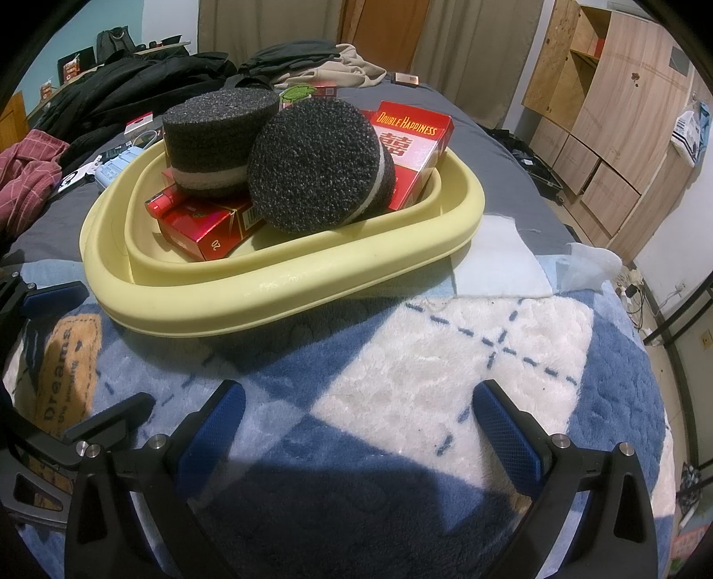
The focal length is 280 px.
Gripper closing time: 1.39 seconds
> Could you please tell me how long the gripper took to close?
The gripper took 1.39 seconds to close.
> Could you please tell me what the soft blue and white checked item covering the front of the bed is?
A fluffy blanket
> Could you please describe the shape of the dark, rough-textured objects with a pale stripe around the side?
They are short, thick cylinders with round, flat faces.
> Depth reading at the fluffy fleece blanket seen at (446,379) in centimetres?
12.3 cm
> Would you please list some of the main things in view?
Basin, black sponges, red boxes, blanket, clothes, wooden cabinet
